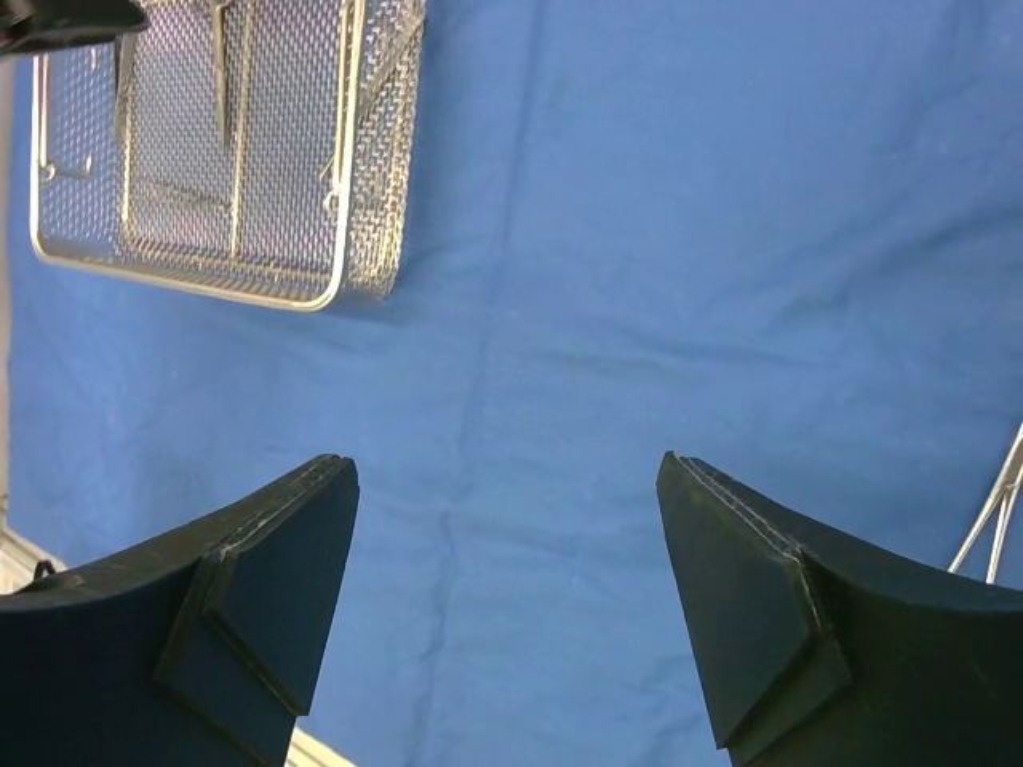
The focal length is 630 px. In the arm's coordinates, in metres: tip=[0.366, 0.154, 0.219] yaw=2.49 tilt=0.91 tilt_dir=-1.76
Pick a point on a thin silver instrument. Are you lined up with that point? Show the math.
Thin silver instrument: pixel (1003, 494)
Spot straight below the gripper: (700, 390)
Offset right in the image ~ 0.131 m
Offset up in the image ~ -0.038 m
Image right, in the arm's axes = (cos(yaw), sin(yaw)) = (cos(2.49), sin(2.49)) = (-0.795, 0.606)
Image up, in the arm's axes = (-sin(yaw), cos(yaw)) = (-0.606, -0.795)
Move = offset right * image right + offset up * image up = 0.131 * (-0.795, 0.606) + (-0.038) * (-0.606, -0.795) = (-0.081, 0.110) m
New position = tip + move = (0.366, 0.154) + (-0.081, 0.110) = (0.285, 0.264) m
Length of the move = sqrt((-0.081)**2 + 0.110**2) = 0.137 m
Lined up (within 0.02 m)? 0.137 >= 0.02, so no
